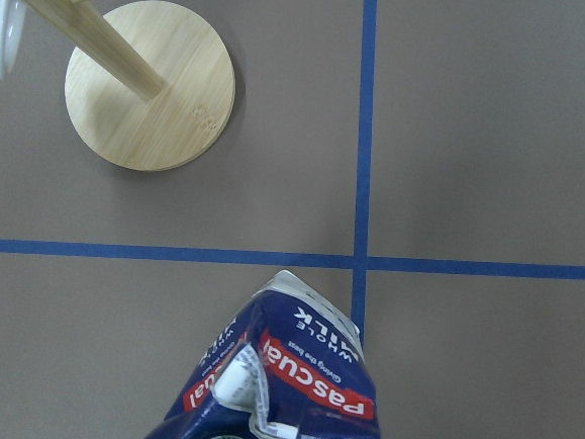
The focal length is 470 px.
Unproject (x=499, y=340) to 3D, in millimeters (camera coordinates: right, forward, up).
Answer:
(151, 340, -88)

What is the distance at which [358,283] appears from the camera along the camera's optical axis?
346 mm

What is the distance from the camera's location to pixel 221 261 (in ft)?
1.151

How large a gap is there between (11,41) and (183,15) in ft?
0.435

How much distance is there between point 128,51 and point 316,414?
0.233m

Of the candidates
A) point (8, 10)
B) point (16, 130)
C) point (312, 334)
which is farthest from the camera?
point (16, 130)

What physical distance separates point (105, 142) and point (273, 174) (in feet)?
0.407

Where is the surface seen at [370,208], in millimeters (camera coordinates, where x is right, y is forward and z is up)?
(58, 347, 8)

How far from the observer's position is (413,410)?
1.119 ft

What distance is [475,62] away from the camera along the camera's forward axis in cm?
34.7

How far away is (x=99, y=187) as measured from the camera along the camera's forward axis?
1.173 feet

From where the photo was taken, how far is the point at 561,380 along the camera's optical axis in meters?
0.336

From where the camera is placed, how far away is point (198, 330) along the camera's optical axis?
1.150ft

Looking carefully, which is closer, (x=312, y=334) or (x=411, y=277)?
(x=312, y=334)

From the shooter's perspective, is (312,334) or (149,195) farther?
(149,195)

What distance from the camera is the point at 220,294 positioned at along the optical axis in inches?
13.79

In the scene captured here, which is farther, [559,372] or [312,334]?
[559,372]

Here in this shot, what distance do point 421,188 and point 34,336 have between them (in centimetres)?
31.0

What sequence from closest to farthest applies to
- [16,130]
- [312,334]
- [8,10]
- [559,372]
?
[312,334] < [8,10] < [559,372] < [16,130]

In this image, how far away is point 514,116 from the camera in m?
0.344

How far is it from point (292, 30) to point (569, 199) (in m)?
0.239

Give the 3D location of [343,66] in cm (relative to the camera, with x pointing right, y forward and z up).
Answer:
(3.8, 35.2, 11.4)

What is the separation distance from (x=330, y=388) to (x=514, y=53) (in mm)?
289
